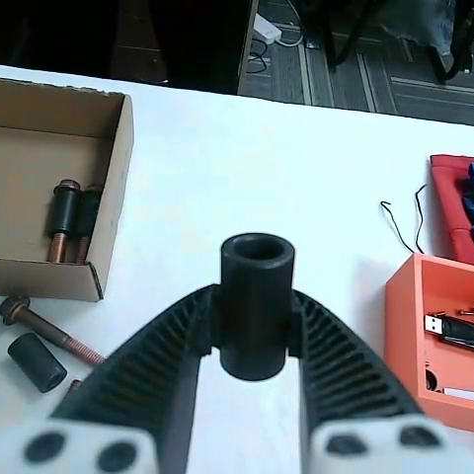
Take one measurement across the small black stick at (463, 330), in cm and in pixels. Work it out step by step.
Physical size ≈ 1.8 cm
Opposite edges: (459, 345), (466, 322)
Size in pixels = √((466 − 459)² + (345 − 322)²) = 24 px
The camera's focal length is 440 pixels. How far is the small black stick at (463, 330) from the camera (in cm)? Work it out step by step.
Distance = focal length × physical size ÷ size in pixels = 440 × 1.8 ÷ 24 = 33.0 cm
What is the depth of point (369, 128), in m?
0.44
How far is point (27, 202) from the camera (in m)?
0.33
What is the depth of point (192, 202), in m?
0.36
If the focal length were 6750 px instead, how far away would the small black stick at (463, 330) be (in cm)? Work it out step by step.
Distance = focal length × physical size ÷ size in pixels = 6750 × 1.8 ÷ 24 = 506.2 cm
